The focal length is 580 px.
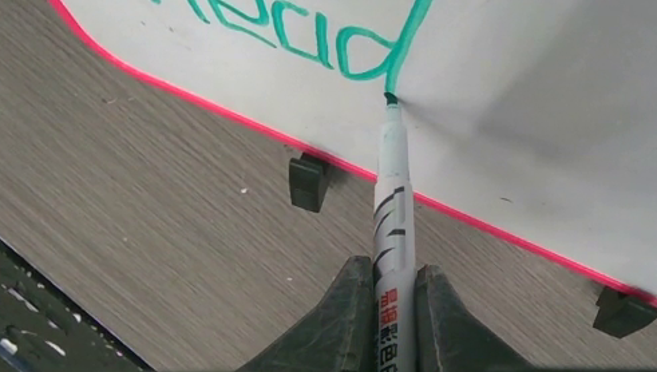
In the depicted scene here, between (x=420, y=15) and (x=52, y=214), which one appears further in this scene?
(x=52, y=214)

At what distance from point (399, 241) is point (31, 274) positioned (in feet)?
0.937

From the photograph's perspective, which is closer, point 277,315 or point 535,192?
point 535,192

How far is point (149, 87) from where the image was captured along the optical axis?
29.1 cm

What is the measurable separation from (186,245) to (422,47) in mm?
201

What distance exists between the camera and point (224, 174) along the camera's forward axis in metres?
0.291

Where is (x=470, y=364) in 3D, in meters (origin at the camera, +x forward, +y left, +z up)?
(0.079, -0.020, -0.025)

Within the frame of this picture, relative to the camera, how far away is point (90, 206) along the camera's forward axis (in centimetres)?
32.4

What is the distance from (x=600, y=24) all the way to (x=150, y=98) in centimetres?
22.9

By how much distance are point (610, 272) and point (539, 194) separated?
0.175 ft

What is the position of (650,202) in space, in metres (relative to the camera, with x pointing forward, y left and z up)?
(0.152, -0.091, -0.005)

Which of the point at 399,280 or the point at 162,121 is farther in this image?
the point at 162,121

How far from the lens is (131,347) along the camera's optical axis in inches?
13.52

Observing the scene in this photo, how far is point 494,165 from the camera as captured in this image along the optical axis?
179mm

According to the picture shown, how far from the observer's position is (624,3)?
0.332ft

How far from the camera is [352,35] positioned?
0.158m

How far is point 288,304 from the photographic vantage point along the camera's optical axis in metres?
0.301

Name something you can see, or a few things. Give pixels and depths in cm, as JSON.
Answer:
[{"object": "marker", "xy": [392, 193], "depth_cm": 14.7}]
